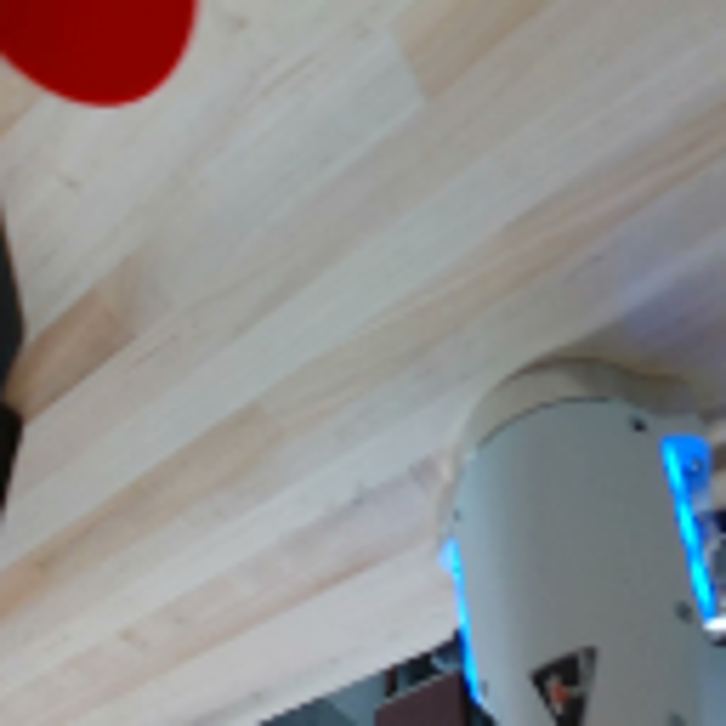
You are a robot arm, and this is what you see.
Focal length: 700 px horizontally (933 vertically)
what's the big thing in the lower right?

part of a grey robot with glowing blue lights

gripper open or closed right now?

Can't tell, there's not enough of the gripper in view to judge.

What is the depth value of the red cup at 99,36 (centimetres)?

Roughly 22.8 centimetres

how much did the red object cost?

Can't tell its price from the photo.

